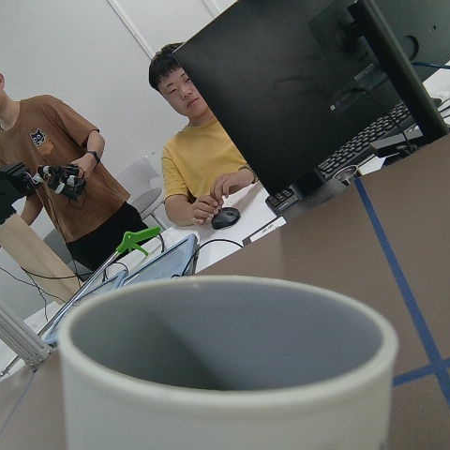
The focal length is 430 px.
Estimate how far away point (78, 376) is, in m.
0.100
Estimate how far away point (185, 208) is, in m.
1.473
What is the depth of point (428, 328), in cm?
40.2
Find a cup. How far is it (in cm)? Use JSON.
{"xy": [206, 363], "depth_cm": 16.5}
